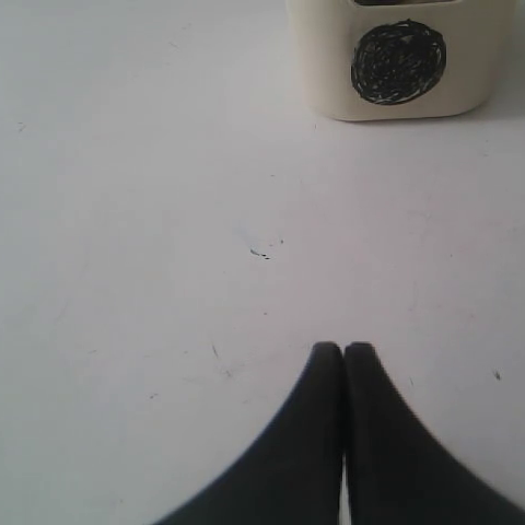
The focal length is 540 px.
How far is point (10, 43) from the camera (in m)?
0.567
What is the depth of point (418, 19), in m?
0.360
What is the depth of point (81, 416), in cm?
24.9
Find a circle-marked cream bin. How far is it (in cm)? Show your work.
Position in the image: (404, 60)
Edge pixels: (299, 60), (499, 60)
Apparent size = 499 - 299 = 200 px
Physical size ≈ 14.9 cm
Distance = focal length * physical size / apparent size = 540 * 14.9 / 200 = 40.2 cm
